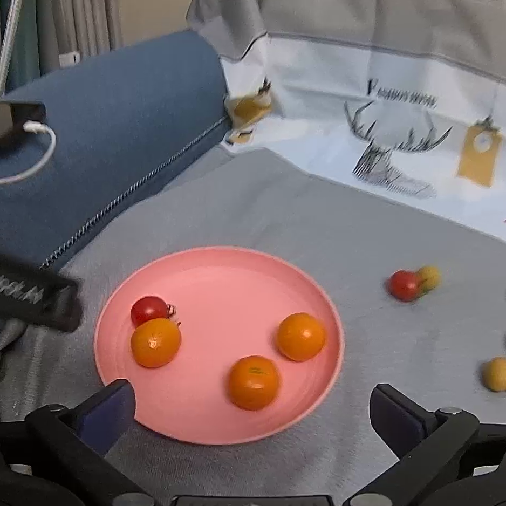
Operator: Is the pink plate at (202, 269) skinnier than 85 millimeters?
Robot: No.
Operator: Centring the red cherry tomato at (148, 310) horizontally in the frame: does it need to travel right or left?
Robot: Right.
